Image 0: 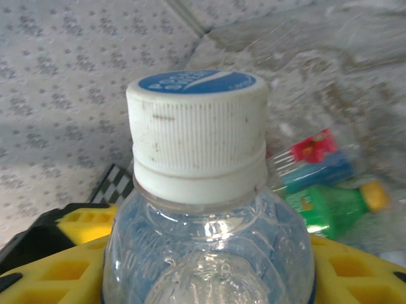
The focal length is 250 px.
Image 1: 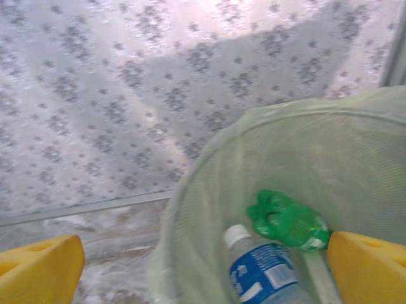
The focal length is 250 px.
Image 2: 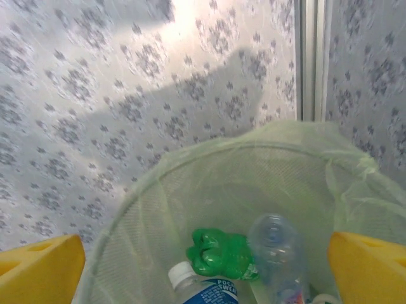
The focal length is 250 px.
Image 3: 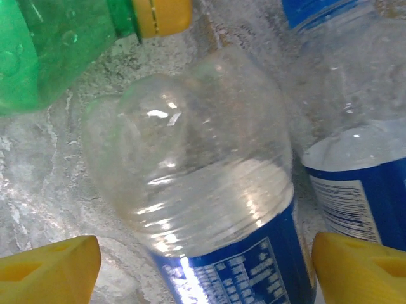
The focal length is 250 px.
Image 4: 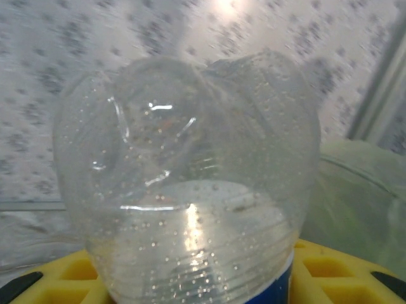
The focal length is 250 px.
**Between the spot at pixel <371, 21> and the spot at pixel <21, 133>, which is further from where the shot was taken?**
spot at pixel <21, 133>

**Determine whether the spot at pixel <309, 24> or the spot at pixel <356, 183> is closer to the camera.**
spot at pixel <356, 183>

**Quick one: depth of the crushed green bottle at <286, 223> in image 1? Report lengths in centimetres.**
30.5

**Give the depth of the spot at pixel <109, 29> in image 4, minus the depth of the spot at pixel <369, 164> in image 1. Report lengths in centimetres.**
8.7

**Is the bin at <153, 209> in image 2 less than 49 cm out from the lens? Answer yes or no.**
Yes

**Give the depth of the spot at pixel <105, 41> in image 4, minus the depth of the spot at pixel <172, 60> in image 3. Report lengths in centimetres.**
25.6

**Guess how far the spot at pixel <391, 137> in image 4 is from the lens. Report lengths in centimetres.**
41.1

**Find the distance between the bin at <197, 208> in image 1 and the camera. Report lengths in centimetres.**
22.8

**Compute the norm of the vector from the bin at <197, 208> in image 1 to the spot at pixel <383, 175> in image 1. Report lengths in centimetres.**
20.4

